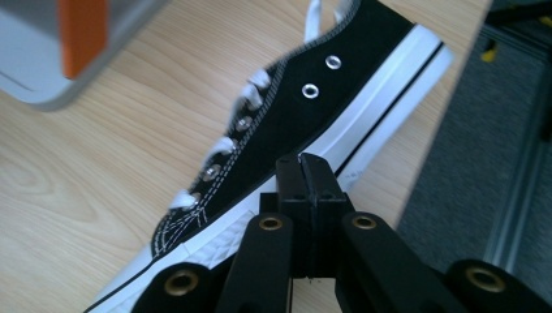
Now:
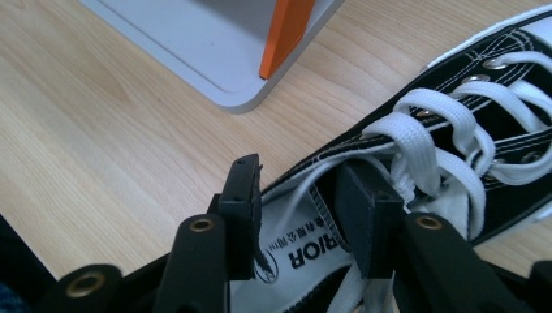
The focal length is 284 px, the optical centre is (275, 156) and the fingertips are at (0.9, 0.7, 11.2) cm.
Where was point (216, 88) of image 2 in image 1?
[22, 87]
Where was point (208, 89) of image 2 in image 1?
[13, 88]
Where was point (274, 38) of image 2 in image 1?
[65, 41]
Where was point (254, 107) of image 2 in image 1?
[64, 104]
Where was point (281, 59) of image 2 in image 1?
[85, 62]
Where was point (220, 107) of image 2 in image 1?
[28, 105]
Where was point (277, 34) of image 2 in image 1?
[67, 38]
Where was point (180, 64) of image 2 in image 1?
out of view
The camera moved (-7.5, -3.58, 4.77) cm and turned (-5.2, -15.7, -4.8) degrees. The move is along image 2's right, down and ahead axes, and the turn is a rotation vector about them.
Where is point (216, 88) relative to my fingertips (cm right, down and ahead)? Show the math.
Same point in image 1: (22, 87)
Lens distortion: small
Without the rotation = (22, 87) rotated by (5.2, 15.7, 4.8) degrees = (138, 58)
Disparity in x = 138 − 216 = -78 px
Pixels from centre = 138 − 275 = -137 px
Depth = (focal length × move right − pixels from centre × move ahead) / disparity = (284 × (-7.5) − (-137) × 4.77) / (-78) = (-2130 − (-653.49)) / (-78) = -1476.51 / (-78) = 18.9 cm
Right of the camera = (x − centre x) × depth / focal length = (216 − 275) × 18.9 / 284 = -3.9 cm
Down from the camera = (y − centre y) × depth / focal length = (88 − 156) × 18.9 / 284 = -4.5 cm
Offset = (right, down, depth) − fingertips = (-3.9, -4.5, 18.9) − (0.9, 0.7, 11.2) = (-4.8, -5.2, 7.7) cm
Between the fingers? no
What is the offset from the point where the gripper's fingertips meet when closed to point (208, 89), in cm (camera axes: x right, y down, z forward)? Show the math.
Same point in image 1: (13, 88)
Lens distortion: small
Without the rotation = (13, 88) rotated by (5.2, 15.7, 4.8) degrees = (132, 59)
Disparity in x = 132 − 208 = -76 px
Pixels from centre = 132 − 275 = -143 px
Depth = (focal length × move right − pixels from centre × move ahead) / disparity = (284 × (-7.5) − (-143) × 4.77) / (-76) = (-2130 − (-682.11)) / (-76) = -1447.89 / (-76) = 19.1 cm
Right of the camera = (x − centre x) × depth / focal length = (208 − 275) × 19.1 / 284 = -4.5 cm
Down from the camera = (y − centre y) × depth / focal length = (89 − 156) × 19.1 / 284 = -4.5 cm
Offset = (right, down, depth) − fingertips = (-4.5, -4.5, 19.1) − (0.9, 0.7, 11.2) = (-5.4, -5.2, 7.9) cm
Between the fingers? no
